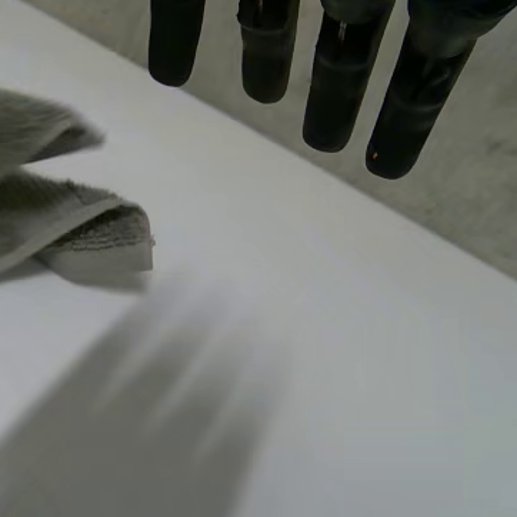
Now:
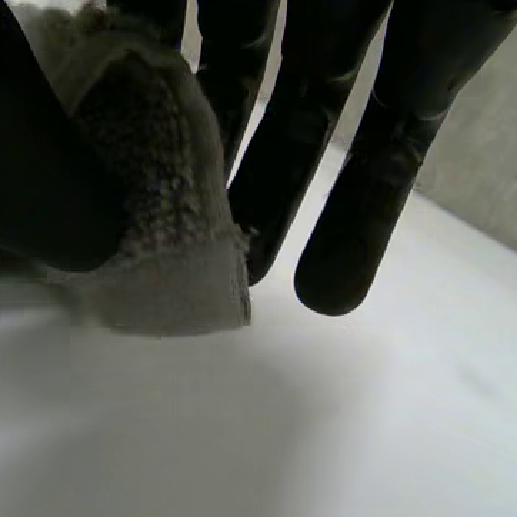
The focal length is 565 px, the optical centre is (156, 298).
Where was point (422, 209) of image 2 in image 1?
[155, 92]
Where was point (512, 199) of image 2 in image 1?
[221, 74]
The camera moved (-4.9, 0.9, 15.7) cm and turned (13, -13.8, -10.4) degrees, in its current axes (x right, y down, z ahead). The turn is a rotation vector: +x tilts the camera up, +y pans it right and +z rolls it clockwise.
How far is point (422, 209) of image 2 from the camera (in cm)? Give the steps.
Match in image 1: (155, 92)
Lens distortion: small
Corrected for the turn = (155, 92) rotated by (-13, 13.8, 10.4) degrees = (315, 239)
Parallax in x = 315 - 422 = -107 px
Pixels from centre = 315 - 156 = 159 px
Depth = (focal length * move right - pixels from centre * move ahead) / parallax = (565 * (-4.9) - 159 * 15.7) / (-107) = (-2768.5 - 2496.3) / (-107) = -5264.8 / (-107) = 49.2 cm
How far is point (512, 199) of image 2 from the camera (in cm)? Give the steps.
Match in image 1: (221, 74)
Lens distortion: small
Corrected for the turn = (221, 74) rotated by (-13, 13.8, 10.4) degrees = (386, 230)
Parallax in x = 386 - 512 = -126 px
Pixels from centre = 386 - 156 = 230 px
Depth = (focal length * move right - pixels from centre * move ahead) / parallax = (565 * (-4.9) - 230 * 15.7) / (-126) = (-2768.5 - 3611) / (-126) = -6379.5 / (-126) = 50.6 cm
